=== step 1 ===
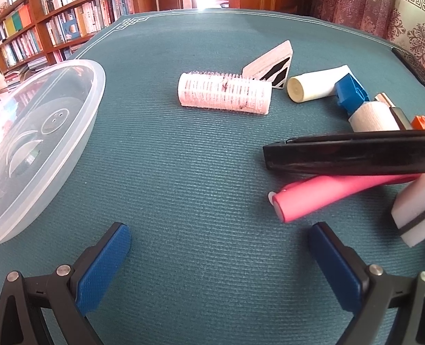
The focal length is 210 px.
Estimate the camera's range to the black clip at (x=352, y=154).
8.3 centimetres
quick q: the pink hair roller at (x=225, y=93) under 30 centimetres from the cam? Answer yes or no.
Yes
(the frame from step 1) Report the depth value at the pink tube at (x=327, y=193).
9.5 centimetres
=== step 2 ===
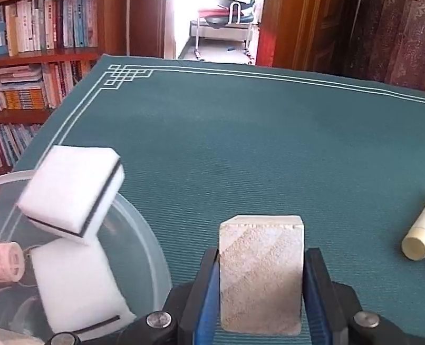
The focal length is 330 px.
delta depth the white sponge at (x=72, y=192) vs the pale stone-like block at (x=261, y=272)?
7.0 centimetres
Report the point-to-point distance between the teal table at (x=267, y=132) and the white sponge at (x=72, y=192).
22.6 centimetres
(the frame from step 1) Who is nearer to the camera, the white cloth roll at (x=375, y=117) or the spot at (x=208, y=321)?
The spot at (x=208, y=321)
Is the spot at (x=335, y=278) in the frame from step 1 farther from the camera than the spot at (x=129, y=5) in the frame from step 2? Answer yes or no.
No
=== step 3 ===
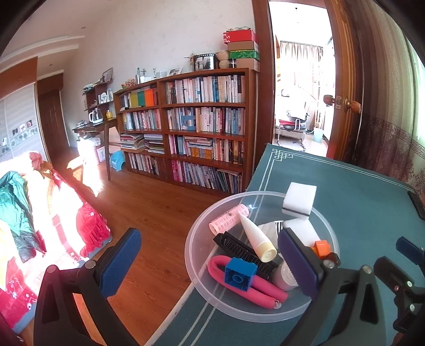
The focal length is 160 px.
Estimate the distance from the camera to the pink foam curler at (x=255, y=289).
16.7 centimetres
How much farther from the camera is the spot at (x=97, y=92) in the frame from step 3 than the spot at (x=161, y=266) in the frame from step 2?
154.4 centimetres
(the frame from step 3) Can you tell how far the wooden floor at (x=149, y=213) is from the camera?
133.8 centimetres
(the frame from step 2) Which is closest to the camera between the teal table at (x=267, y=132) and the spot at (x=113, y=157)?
The spot at (x=113, y=157)
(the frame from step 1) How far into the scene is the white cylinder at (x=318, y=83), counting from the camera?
15.6 centimetres
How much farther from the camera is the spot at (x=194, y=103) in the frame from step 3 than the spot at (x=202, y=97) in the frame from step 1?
106.5 centimetres
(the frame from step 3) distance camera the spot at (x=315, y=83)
296.0 centimetres
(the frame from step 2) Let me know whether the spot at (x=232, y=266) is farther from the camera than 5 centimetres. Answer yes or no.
Yes
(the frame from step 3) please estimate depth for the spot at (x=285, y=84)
335.6 centimetres
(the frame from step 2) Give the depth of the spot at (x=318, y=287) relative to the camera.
9.1 centimetres
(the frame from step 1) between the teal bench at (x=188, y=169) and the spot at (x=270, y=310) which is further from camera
The teal bench at (x=188, y=169)
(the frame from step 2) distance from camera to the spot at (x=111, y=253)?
20.4 centimetres
